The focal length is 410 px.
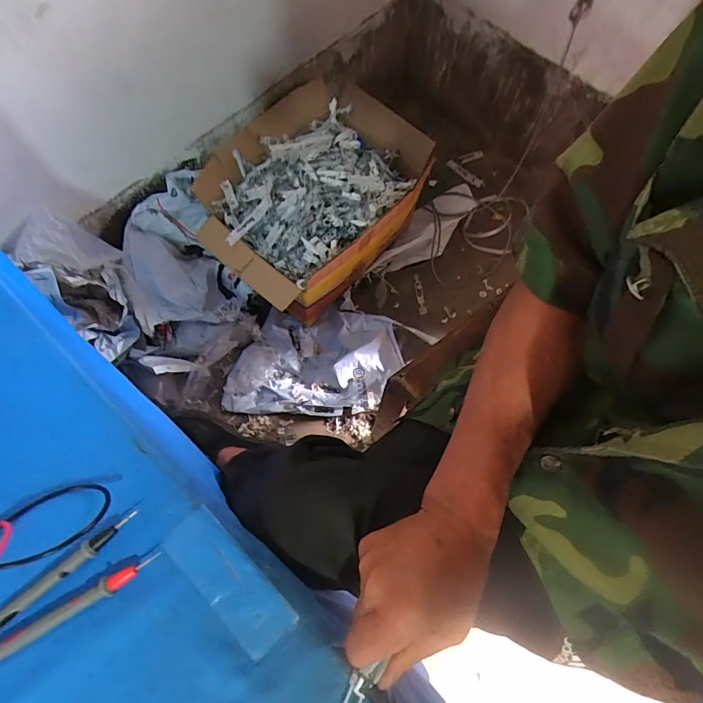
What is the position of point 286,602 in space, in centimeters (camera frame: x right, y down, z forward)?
(-4.9, 18.8, 29.1)

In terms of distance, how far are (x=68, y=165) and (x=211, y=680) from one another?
0.851m

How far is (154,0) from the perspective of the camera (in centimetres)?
67.2

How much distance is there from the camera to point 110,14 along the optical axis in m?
0.747

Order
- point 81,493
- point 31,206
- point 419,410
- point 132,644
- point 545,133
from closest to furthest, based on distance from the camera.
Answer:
point 132,644
point 81,493
point 419,410
point 31,206
point 545,133

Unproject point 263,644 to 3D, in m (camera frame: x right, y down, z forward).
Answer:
(-0.064, 0.212, 0.280)

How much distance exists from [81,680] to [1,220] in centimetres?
77.9

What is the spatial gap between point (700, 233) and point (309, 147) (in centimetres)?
90.9

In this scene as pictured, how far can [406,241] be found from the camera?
109.4 centimetres

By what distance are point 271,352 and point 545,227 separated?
0.790 m

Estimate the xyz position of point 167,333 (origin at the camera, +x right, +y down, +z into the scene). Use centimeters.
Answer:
(-41.0, -3.7, 91.8)

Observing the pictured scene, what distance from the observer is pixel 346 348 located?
3.280ft

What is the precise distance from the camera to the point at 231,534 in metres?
0.312

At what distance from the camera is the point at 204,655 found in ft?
0.916

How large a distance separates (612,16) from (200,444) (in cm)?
120.0

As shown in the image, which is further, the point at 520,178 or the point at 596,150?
the point at 520,178

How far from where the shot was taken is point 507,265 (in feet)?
3.672

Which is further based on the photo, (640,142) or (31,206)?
(31,206)

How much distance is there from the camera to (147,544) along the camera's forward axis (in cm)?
30.6

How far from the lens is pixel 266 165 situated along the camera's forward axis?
0.938m

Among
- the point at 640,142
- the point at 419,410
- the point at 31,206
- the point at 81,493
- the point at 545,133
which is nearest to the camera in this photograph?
the point at 640,142

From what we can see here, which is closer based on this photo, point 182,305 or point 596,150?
point 596,150

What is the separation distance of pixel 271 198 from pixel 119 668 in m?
0.840
